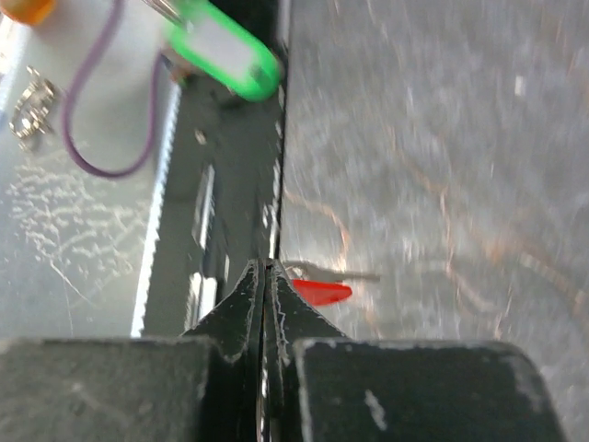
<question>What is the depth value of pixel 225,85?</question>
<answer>The depth is 35.8 cm.</answer>
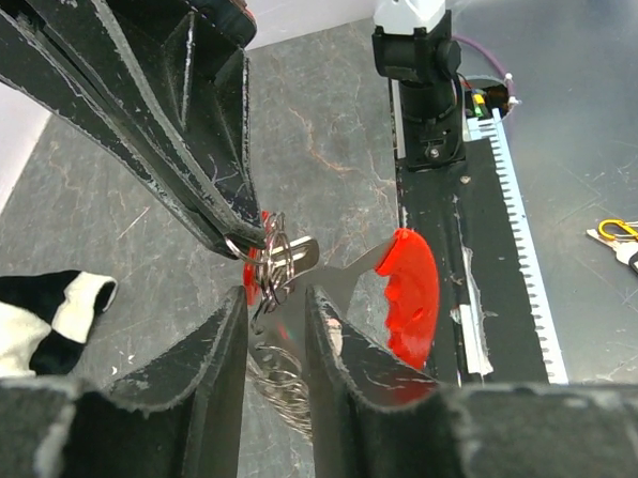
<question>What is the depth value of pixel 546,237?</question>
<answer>The depth is 49.0 cm.</answer>
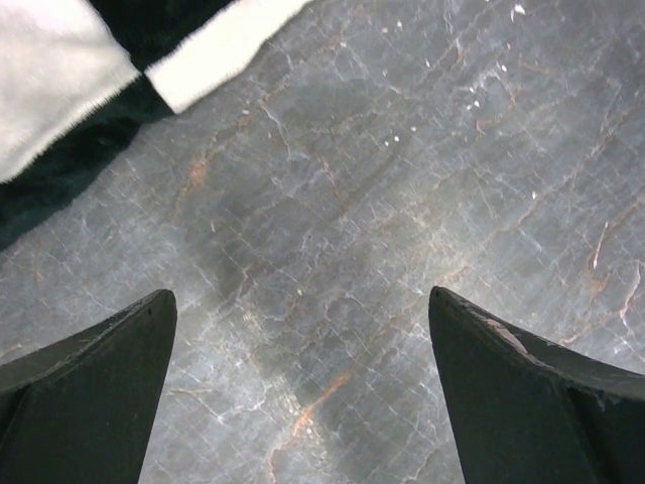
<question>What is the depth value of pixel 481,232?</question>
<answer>The depth is 30.1 cm.</answer>
